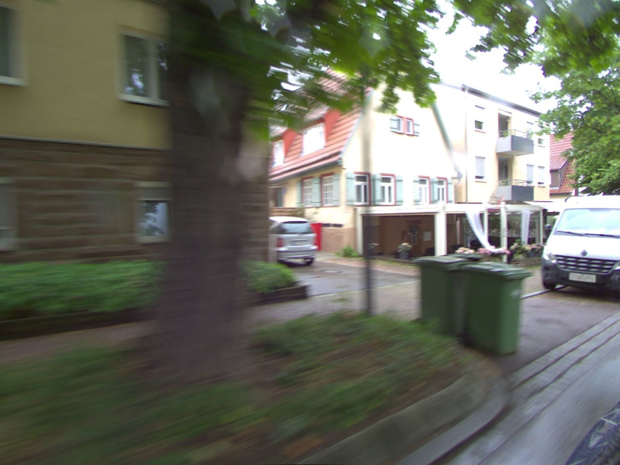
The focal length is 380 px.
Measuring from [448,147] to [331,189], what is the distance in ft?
23.9

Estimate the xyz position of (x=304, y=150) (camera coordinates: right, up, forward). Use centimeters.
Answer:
(-26, 395, 1907)

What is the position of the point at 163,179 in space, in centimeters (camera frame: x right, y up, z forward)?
(-295, 104, 770)

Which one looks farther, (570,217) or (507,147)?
(507,147)

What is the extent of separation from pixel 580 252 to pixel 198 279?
8.52 metres

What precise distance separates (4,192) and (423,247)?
52.4ft

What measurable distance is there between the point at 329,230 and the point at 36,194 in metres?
11.5

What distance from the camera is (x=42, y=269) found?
5815 millimetres

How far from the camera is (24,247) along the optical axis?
6.45 meters

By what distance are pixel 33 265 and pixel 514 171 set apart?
86.0 ft

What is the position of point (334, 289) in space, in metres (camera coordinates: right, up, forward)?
(0.54, -1.22, 8.65)

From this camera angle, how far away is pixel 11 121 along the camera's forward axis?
6.30m

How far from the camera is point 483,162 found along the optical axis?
889 inches

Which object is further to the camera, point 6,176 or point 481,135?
point 481,135

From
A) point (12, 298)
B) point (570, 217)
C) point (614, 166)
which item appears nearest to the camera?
point (12, 298)

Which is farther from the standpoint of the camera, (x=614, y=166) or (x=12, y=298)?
(x=614, y=166)

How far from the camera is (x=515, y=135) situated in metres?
22.7

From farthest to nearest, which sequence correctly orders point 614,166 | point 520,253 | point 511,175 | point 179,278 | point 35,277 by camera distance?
point 511,175, point 614,166, point 520,253, point 179,278, point 35,277

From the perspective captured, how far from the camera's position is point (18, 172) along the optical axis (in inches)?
251

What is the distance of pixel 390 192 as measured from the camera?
18.0m

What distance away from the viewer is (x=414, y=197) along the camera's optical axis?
18.6 meters

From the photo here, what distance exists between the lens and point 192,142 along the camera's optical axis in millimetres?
2580

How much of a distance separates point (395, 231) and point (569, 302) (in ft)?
30.6
